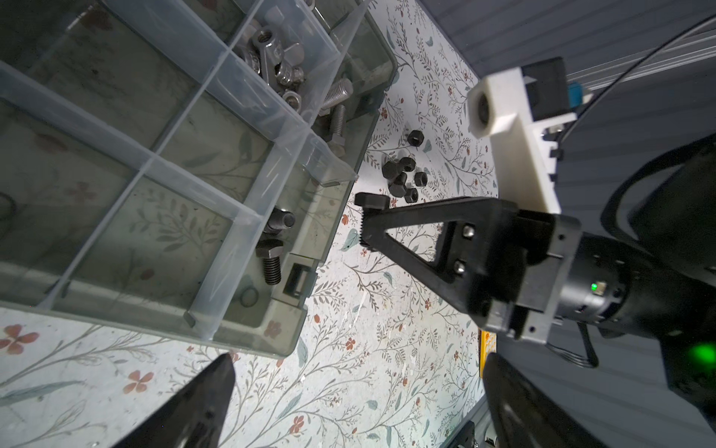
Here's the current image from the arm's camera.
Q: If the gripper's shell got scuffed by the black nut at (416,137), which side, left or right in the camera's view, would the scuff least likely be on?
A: left
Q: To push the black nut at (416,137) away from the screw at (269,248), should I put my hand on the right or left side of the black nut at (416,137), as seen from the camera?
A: left
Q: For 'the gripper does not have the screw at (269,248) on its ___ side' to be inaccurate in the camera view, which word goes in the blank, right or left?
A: left
